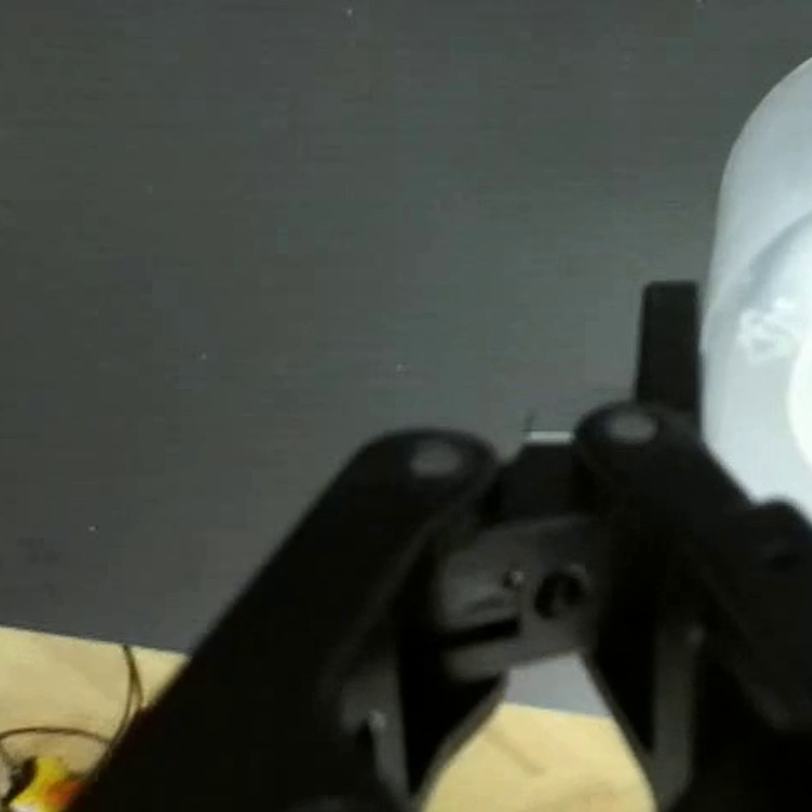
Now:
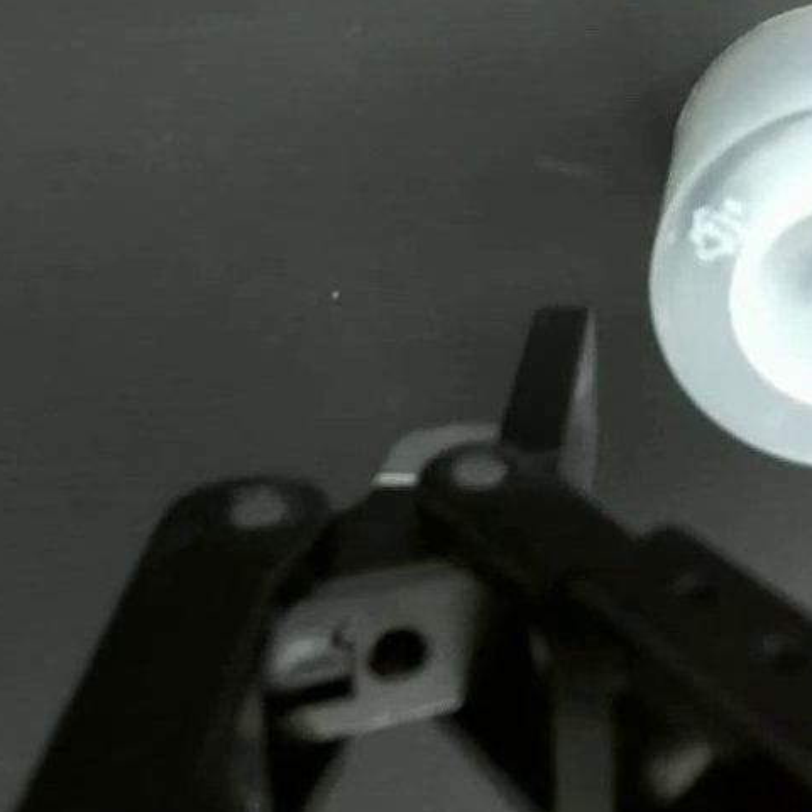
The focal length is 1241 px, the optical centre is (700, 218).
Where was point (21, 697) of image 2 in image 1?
[68, 191]
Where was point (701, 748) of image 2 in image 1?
on the gripper
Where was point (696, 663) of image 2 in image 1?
on the gripper
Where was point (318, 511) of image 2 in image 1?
on the gripper
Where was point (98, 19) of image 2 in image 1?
out of view
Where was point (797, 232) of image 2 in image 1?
moved
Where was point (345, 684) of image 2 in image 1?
on the gripper
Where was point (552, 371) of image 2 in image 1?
on the gripper
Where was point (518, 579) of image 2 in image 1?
on the gripper
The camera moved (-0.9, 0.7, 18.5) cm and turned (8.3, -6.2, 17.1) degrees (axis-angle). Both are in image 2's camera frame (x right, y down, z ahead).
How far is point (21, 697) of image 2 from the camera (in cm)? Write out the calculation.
In image 1: (68, 191)
Lens distortion: small
Corrected for the turn = (68, 191) rotated by (-8.3, 6.2, -17.1) degrees = (263, 529)
Disparity in x = 263 - 21 = 242 px
Pixels from centre = 263 - 700 = -437 px
Depth = (focal length * move right - pixels from centre * move ahead) / disparity = (1241 * (-0.9) - (-437) * 18.5) / 242 = (-1116.9 - (-8084.5)) / 242 = 6967.6 / 242 = 28.8 cm
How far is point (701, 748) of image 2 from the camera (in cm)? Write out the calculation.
In image 1: it moves with the camera, so can't triangulate
Depth by eye ~ 8.2 cm
